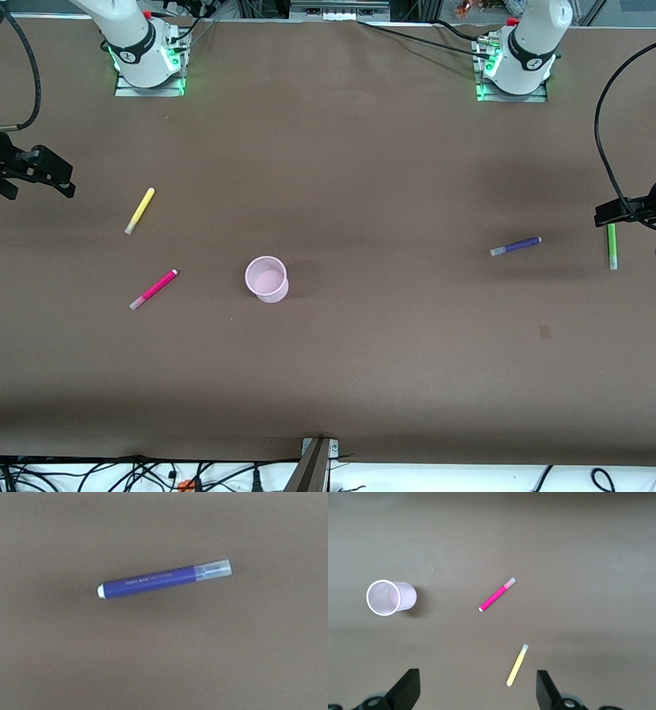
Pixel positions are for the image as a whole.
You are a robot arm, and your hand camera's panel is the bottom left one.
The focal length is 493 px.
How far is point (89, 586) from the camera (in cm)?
49.7
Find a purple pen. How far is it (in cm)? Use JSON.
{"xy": [165, 580], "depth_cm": 48.6}
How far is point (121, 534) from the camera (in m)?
0.484
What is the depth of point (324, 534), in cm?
48.1
